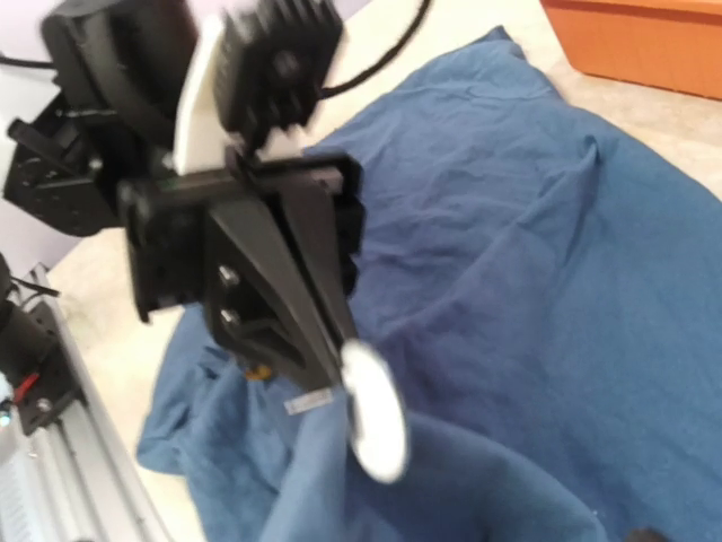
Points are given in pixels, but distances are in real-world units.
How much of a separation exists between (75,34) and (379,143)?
1.096 ft

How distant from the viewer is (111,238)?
0.65 metres

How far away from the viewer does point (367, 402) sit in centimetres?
16.8

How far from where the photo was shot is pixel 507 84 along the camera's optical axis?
494 mm

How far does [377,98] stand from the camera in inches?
23.06

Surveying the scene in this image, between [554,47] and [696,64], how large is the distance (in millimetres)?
181

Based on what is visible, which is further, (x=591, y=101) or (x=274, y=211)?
(x=591, y=101)

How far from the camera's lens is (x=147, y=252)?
206 millimetres

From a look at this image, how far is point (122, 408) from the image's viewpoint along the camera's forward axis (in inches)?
17.28

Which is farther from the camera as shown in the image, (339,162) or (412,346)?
(412,346)

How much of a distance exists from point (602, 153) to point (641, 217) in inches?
2.44

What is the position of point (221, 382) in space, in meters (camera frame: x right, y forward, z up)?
(-0.078, 0.330, -0.065)

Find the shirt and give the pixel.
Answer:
(474, 487)

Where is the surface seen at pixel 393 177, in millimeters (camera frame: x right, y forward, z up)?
(32, 486, 79)

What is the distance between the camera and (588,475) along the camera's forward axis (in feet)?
0.84

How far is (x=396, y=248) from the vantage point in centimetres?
42.5

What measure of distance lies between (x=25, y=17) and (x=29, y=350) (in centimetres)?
39.0

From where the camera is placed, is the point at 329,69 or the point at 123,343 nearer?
the point at 329,69
